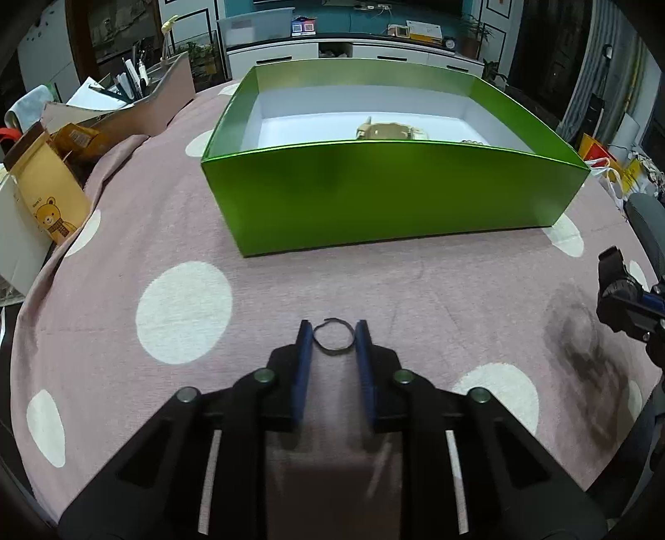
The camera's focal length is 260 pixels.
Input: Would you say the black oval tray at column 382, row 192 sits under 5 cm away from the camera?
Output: Can't see any black oval tray
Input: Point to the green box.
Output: column 374, row 195
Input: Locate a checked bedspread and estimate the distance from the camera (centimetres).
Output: Not visible
